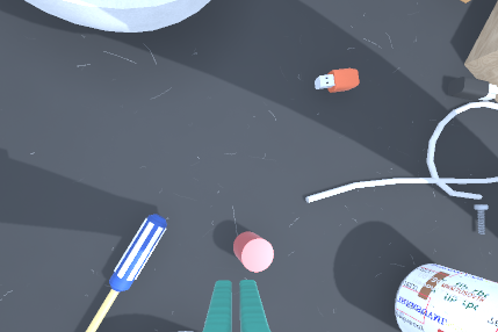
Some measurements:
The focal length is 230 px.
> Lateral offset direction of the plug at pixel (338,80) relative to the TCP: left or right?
right
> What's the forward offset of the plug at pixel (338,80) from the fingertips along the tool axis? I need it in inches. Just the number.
3.7
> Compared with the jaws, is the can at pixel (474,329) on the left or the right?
right
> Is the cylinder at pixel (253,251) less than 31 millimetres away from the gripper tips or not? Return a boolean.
false
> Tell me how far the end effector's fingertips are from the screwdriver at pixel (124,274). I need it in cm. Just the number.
7.7
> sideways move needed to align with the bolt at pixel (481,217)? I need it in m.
0.244 to the right
